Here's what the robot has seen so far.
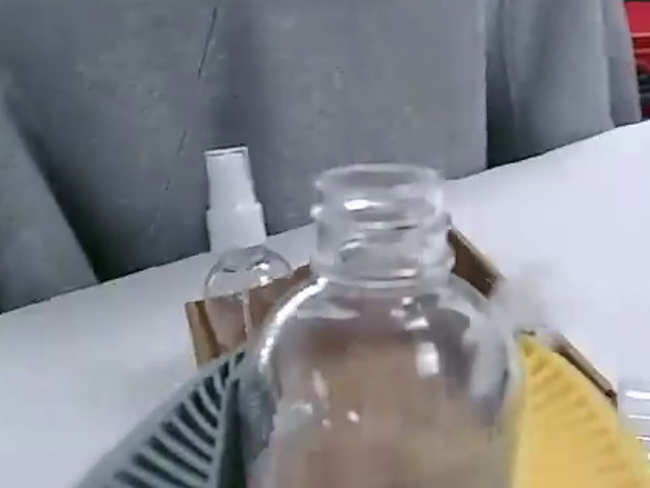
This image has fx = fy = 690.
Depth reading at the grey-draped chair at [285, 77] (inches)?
Around 18 in.
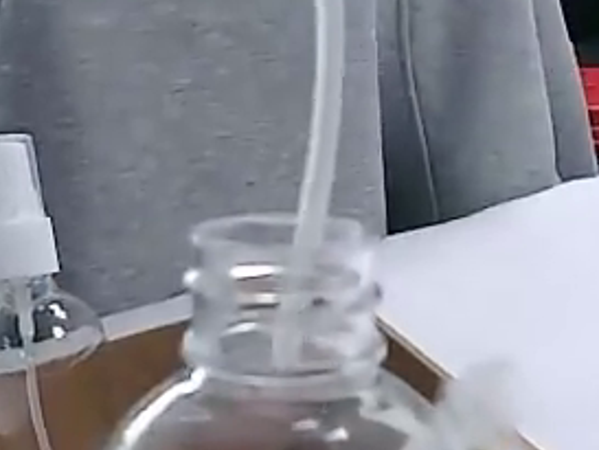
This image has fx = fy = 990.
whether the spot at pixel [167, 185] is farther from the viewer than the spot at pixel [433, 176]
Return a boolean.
false
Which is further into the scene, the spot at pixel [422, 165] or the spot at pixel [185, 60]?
The spot at pixel [422, 165] is deeper.
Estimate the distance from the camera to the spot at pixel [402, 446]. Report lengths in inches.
I'd estimate 4 in.
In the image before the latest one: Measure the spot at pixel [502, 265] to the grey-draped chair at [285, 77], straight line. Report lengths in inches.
I get 7 in.
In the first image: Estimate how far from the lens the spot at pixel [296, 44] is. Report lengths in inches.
Depth: 17 in.
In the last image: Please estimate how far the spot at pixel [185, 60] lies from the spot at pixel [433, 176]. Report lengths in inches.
Looks like 7 in.
